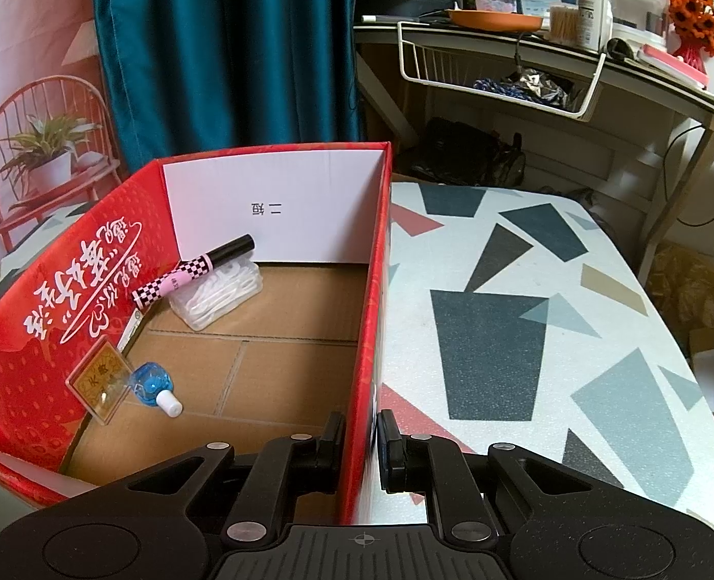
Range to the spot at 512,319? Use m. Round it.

0.33

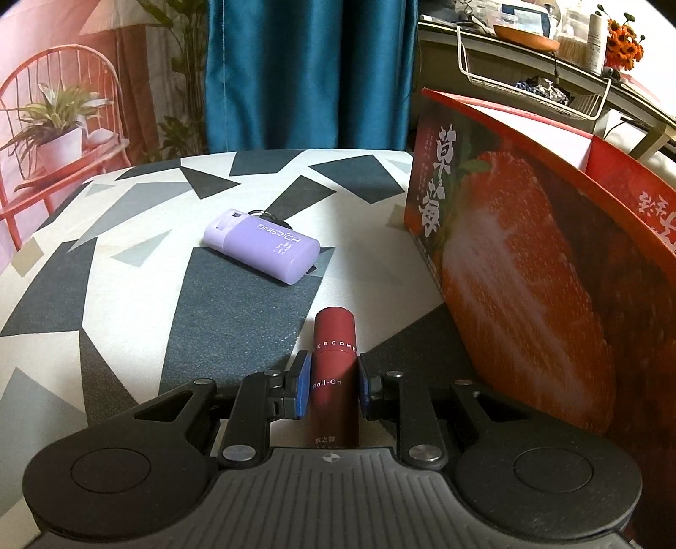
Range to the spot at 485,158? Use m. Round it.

0.14

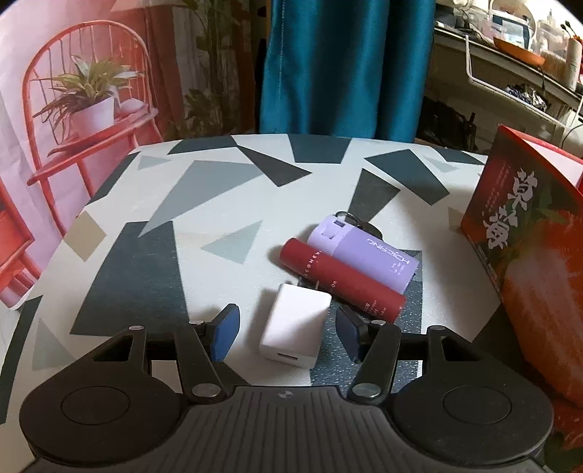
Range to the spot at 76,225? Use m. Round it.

0.26

